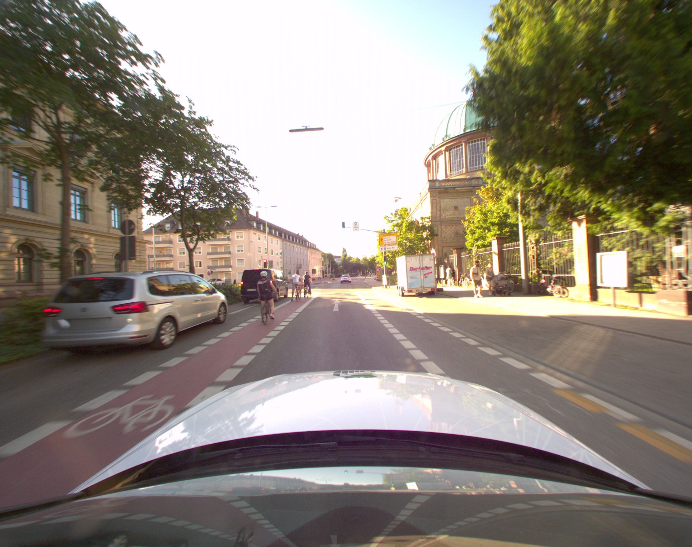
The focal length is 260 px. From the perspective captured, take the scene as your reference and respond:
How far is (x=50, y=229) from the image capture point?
17.9m

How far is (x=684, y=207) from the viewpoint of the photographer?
285 inches

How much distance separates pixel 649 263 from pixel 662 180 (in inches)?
110

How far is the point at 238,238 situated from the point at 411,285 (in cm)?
4522

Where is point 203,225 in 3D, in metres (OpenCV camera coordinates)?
(-8.11, -2.54, 14.28)

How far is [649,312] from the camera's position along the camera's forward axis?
7.45 meters

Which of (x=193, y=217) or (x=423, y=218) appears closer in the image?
(x=193, y=217)

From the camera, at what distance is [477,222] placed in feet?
65.1

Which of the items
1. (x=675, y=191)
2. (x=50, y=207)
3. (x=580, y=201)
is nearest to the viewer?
(x=675, y=191)

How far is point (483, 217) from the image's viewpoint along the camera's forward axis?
2017cm

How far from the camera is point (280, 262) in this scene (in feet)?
216

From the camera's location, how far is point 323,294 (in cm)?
2086

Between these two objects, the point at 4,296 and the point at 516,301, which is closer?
the point at 516,301

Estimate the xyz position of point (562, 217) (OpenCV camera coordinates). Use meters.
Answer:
(9.25, -2.37, 11.29)

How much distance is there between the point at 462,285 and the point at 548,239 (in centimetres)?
877

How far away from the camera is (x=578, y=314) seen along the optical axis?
786 centimetres

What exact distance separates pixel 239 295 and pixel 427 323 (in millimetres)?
12768

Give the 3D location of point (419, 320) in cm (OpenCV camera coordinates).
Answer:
(228, 160, 858)

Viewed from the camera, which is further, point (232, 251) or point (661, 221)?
point (232, 251)

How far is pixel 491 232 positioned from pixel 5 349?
71.0 ft

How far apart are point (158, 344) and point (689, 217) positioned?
13.8m

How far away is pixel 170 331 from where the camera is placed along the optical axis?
5754 millimetres

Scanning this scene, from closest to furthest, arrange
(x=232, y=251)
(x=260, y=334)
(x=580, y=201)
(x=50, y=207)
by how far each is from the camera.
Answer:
(x=260, y=334), (x=580, y=201), (x=50, y=207), (x=232, y=251)
